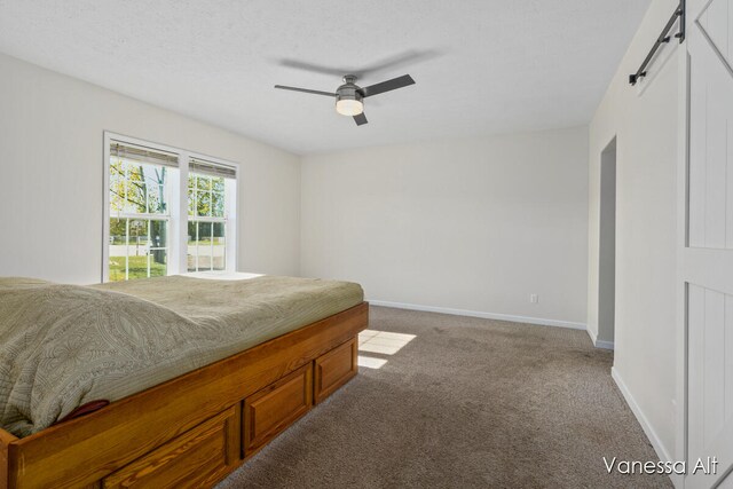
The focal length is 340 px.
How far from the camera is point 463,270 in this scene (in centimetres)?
490

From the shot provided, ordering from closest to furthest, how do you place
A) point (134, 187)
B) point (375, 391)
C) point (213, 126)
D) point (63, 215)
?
point (375, 391), point (63, 215), point (134, 187), point (213, 126)

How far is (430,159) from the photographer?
16.8ft

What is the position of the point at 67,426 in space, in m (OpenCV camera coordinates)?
(-0.85, 0.52, 0.97)

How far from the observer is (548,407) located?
2.33 meters

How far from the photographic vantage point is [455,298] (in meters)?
4.96

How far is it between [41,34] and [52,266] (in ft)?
5.99

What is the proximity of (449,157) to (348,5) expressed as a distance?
125 inches

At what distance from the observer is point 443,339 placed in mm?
3801

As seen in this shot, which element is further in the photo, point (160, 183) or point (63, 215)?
point (160, 183)

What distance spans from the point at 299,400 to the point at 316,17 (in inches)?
96.1

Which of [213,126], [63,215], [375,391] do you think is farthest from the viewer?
[213,126]

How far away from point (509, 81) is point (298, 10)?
1.96 metres

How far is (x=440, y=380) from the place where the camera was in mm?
2730

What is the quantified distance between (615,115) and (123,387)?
3.74 meters

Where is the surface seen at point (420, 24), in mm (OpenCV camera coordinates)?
(361, -1461, 2277)

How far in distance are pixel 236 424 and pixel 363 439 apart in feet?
2.33

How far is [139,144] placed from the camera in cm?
364

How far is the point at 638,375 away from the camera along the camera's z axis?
7.28 feet

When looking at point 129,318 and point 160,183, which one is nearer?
point 129,318

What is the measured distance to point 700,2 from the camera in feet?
4.40

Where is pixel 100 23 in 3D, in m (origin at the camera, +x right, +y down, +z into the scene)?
(-1.78, -1.48, 2.29)

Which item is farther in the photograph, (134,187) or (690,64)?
(134,187)
